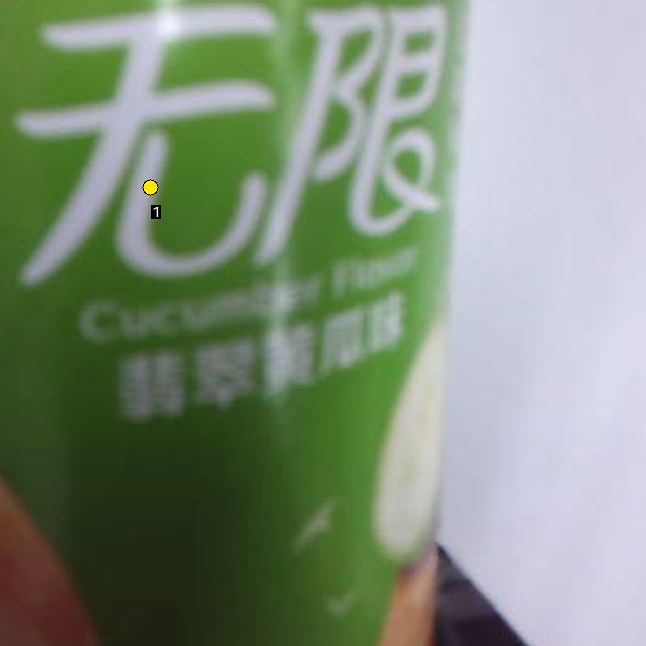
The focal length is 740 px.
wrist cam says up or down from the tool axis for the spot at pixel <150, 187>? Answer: up
